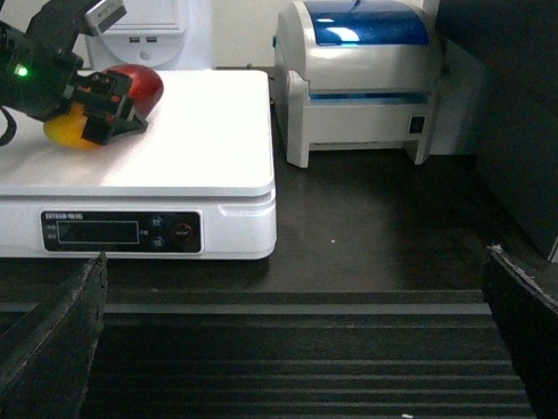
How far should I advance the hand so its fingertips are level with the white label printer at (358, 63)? 16.2 in along the approach axis.
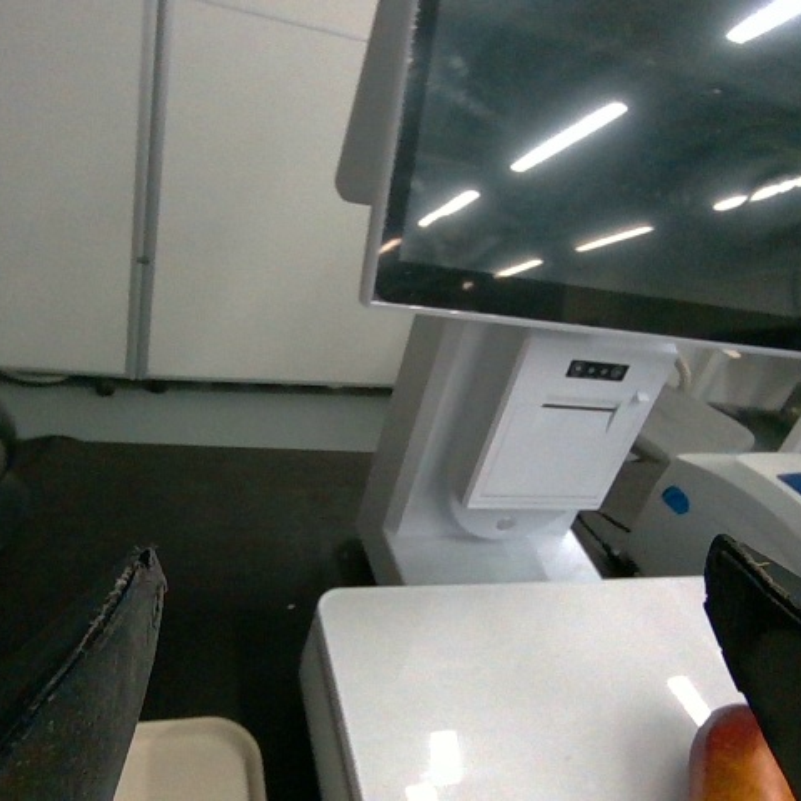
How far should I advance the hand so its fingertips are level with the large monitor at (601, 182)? 12.2 in along the approach axis.
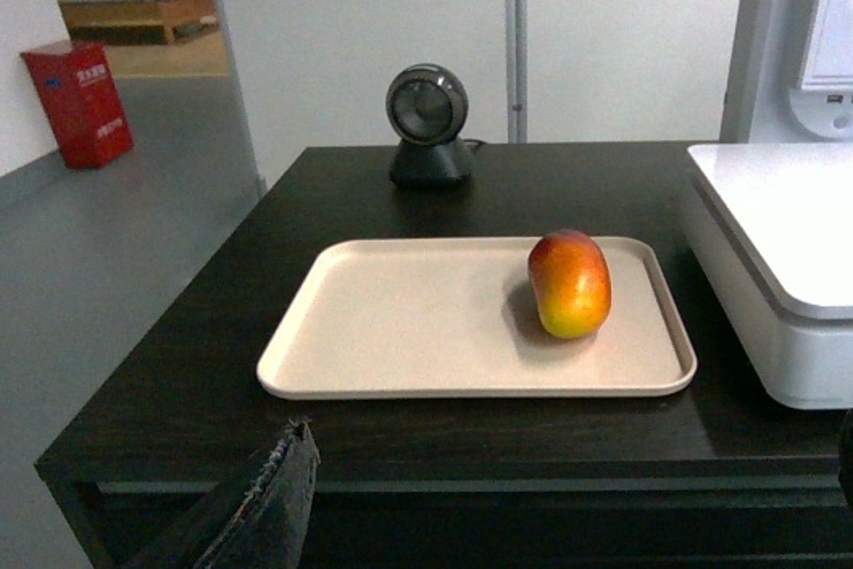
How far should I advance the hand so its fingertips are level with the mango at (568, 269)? 13.2 in along the approach axis.
